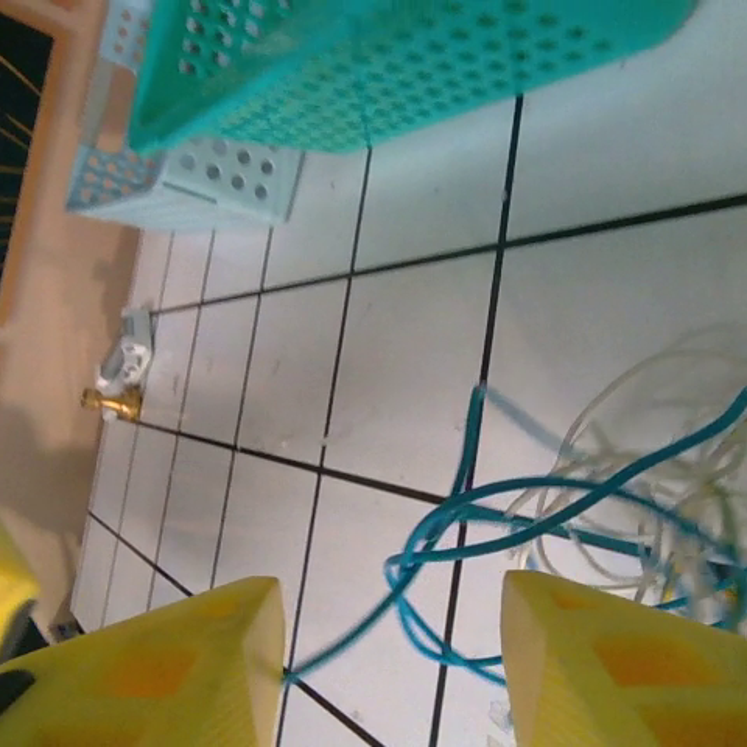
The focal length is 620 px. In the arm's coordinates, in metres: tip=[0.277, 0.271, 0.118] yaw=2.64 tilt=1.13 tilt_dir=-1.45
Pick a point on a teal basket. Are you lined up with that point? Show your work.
Teal basket: pixel (336, 77)
Spot straight below the gripper: (715, 601)
Error right in the image ≈ -0.058 m
Error up in the image ≈ 0.173 m
Image right, in the arm's axes = (cos(yaw), sin(yaw)) = (cos(2.64), sin(2.64)) = (-0.877, 0.481)
Image up, in the arm's axes = (-sin(yaw), cos(yaw)) = (-0.481, -0.877)
Move = error right * image right + error up * image up = -0.058 * (-0.877, 0.481) + 0.173 * (-0.481, -0.877) = (-0.032, -0.180) m
Target = tip + move = (0.277, 0.271) + (-0.032, -0.180) = (0.245, 0.091) m
Length of the move = sqrt((-0.032)^2 + (-0.180)^2) = 0.183 m
Lined up (within 0.02 m)? 0.183 >= 0.02, so no
